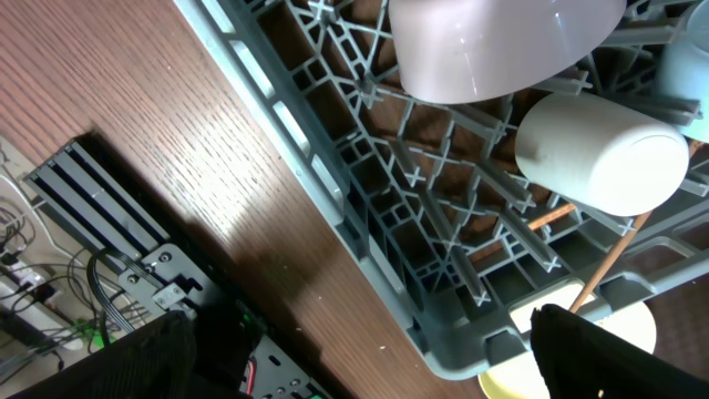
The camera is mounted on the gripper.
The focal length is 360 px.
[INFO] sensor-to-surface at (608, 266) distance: 26.2 cm
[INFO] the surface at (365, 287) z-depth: 35.7 cm
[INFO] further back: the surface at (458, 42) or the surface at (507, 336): the surface at (507, 336)
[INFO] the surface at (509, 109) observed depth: 27.7 cm
